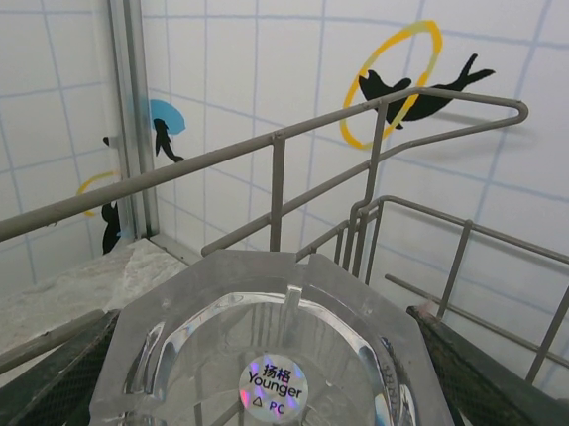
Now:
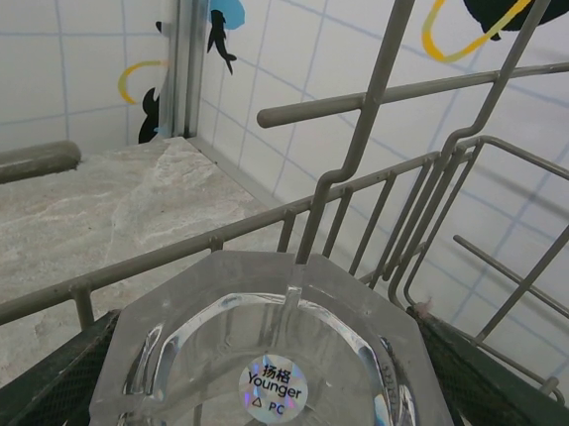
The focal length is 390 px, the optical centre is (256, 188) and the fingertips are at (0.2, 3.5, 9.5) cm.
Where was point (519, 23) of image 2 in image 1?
[415, 115]
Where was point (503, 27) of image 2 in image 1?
[402, 118]
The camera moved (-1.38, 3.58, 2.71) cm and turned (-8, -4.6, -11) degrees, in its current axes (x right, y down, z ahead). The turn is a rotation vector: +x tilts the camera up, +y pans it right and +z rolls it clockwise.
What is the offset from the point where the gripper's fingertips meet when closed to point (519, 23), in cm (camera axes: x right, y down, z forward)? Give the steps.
In image 1: (415, 115)
Lens distortion: small
Without the rotation = (415, 115) rotated by (8, 4.6, 11) degrees = (476, 91)
Disparity in y = 91 − 23 = 68 px
Pixels from centre = 91 − 188 = -97 px
Depth = (focal length × move down − pixels from centre × move ahead) ÷ disparity = (390 × 3.58 − (-97) × 2.71) ÷ 68 = (1396.2 − (-262.87)) ÷ 68 = 1659.07 ÷ 68 = 24.4 cm
Right of the camera ≈ 16.8 cm
Down from the camera ≈ -10.5 cm
From the fingertips = (right, down, depth) − fingertips = (16.8, -10.5, 24.4) − (0.2, 3.5, 9.5) = (16.6, -14.0, 14.9) cm
Is that point where the fingertips would close? no
